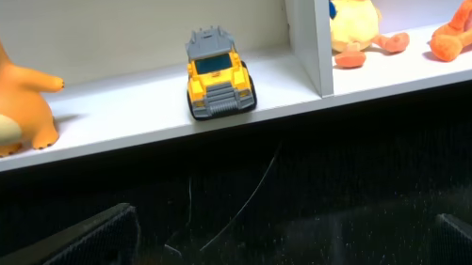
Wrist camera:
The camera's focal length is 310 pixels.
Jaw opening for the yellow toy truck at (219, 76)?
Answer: ~5.3 cm
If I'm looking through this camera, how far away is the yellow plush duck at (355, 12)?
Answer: ~34.1 cm
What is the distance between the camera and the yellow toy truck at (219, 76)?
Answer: ~27.2 cm
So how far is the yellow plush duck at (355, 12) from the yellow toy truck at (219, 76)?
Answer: ~17.9 cm
